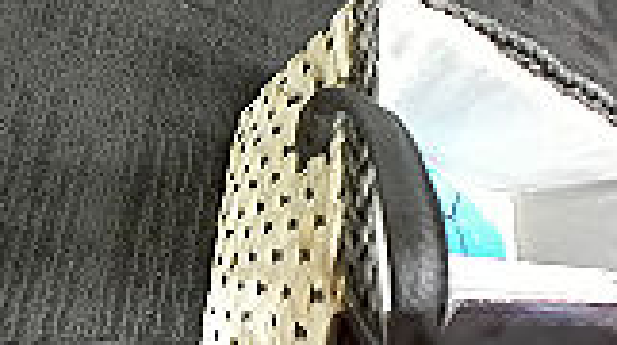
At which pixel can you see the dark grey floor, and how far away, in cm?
[90, 182], 24.1 cm

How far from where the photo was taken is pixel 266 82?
0.330 metres

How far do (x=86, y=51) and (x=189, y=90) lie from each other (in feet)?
0.258

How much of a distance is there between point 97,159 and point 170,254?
8.8 centimetres

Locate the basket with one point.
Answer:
(274, 266)

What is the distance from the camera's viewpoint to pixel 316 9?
38.2 centimetres

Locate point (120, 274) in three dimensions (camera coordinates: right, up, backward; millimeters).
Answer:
(-133, -72, -239)

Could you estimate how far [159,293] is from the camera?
0.815 ft

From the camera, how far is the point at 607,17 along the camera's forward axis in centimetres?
82.9

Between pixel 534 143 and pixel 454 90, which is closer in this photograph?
pixel 454 90

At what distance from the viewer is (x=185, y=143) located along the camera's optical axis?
0.920 ft

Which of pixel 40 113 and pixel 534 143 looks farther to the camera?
pixel 534 143

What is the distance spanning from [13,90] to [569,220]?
20.68 inches

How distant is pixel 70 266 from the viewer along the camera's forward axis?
225 millimetres

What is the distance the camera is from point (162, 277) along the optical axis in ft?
0.826

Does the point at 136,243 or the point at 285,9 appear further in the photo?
the point at 285,9

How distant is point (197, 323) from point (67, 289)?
9.1cm

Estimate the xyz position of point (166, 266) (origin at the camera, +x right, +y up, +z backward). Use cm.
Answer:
(-10.7, -7.1, -25.4)

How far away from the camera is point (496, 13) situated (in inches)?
22.83
